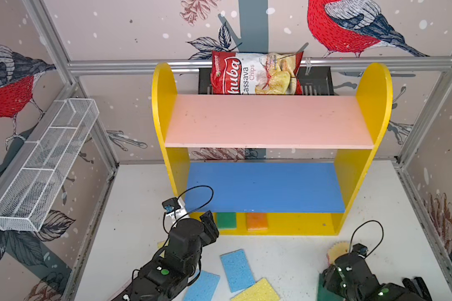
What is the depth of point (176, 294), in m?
0.603
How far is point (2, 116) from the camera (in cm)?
72.7
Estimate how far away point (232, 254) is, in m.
0.960
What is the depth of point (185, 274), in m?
0.618
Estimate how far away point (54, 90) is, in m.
0.925
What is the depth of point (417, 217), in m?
1.068
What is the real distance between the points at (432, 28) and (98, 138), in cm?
116.1
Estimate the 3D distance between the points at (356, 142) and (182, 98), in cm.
46.6
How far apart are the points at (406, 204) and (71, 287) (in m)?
1.172
